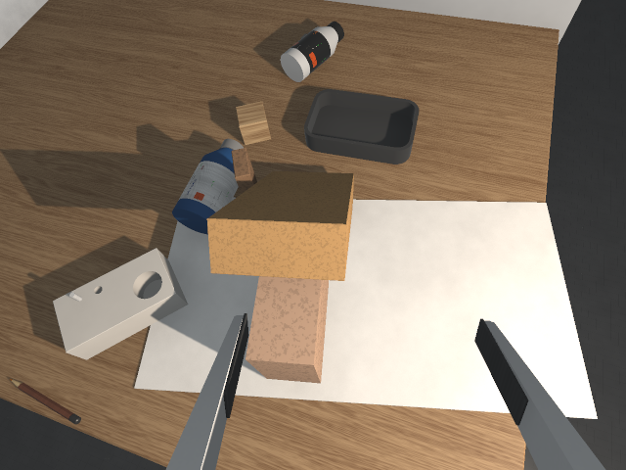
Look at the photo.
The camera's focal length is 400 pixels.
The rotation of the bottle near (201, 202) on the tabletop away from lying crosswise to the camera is 72°.
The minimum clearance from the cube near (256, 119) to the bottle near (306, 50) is 0.085 meters.
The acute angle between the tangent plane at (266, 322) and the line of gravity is 90°.
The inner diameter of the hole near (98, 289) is 0.009 meters.
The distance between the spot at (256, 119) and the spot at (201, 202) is 0.150 meters.
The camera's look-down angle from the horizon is 62°.
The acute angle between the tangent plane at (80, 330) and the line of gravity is 90°.
